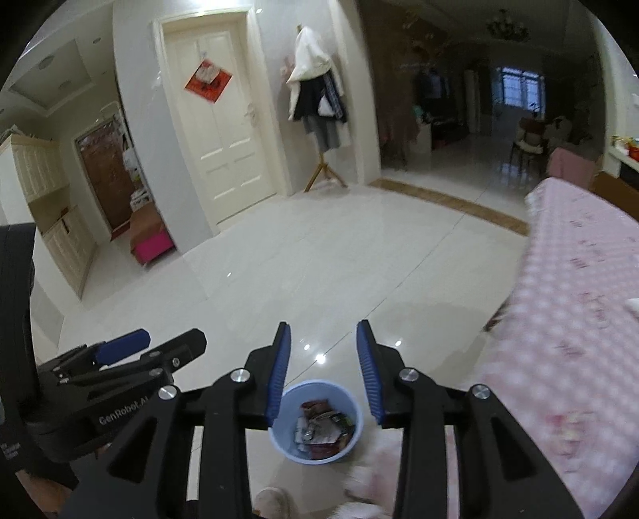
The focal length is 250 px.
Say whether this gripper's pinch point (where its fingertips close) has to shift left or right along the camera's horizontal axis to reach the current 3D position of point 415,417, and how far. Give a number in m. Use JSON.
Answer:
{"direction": "right", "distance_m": 0.028}

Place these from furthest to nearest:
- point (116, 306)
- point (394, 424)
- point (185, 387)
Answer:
point (116, 306)
point (185, 387)
point (394, 424)

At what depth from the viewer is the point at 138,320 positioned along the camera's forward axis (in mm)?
1277

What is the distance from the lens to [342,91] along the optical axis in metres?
1.623

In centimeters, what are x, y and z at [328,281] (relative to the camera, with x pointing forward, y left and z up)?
(130.4, -3.4, -7.2)

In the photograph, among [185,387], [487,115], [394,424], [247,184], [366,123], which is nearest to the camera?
[394,424]

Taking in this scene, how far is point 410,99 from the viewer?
2.770 metres

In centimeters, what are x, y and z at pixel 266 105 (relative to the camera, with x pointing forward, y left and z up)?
(184.2, 50.0, 147.0)

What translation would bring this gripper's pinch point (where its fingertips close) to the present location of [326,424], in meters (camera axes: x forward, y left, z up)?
(0.533, -0.014, -0.457)

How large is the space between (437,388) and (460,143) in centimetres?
500.9

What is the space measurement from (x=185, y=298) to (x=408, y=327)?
4.266 feet

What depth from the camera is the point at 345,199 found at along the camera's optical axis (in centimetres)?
209.6

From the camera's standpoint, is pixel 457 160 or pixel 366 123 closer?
pixel 366 123

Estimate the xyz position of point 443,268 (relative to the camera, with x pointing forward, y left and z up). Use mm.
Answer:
(1237, -664, -3)

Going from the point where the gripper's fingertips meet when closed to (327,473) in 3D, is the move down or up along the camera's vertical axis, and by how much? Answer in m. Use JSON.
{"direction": "down", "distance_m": 0.619}

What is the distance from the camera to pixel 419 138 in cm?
292.3

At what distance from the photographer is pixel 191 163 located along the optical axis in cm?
162.3

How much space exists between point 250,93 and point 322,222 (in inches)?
58.52

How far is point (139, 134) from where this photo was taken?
1.223 m

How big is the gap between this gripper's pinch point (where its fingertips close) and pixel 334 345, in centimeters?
90.4

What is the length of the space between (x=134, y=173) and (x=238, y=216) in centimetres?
243.1

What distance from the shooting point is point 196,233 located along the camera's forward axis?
6.175ft

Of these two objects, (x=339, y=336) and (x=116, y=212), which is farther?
(x=116, y=212)

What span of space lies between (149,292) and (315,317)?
51.25 inches

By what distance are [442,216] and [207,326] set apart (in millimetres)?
1736

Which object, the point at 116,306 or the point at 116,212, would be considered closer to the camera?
the point at 116,306

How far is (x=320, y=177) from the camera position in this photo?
8.407 ft
